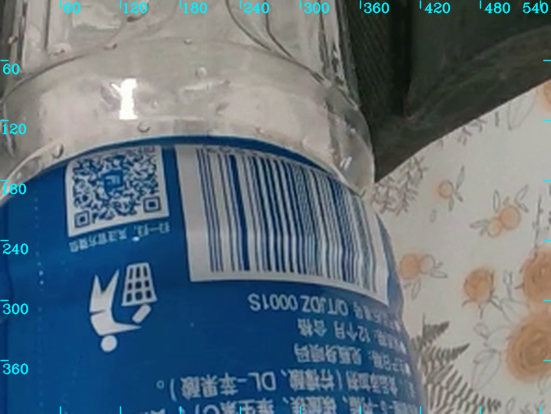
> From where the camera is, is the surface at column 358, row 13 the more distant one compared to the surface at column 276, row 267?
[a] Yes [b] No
a
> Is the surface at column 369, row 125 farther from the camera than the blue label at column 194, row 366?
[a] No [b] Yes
b
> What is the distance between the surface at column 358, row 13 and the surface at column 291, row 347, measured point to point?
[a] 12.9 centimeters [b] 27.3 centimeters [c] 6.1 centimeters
c
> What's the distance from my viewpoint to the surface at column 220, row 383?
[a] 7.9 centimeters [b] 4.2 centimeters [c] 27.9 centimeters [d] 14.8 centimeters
a
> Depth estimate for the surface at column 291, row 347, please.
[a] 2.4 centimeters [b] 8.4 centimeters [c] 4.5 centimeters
b
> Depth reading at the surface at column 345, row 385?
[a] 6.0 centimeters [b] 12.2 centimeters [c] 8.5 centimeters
c
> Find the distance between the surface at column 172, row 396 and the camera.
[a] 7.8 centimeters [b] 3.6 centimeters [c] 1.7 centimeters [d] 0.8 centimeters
a
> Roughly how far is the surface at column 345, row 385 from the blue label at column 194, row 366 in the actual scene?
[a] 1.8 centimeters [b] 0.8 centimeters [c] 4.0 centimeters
a
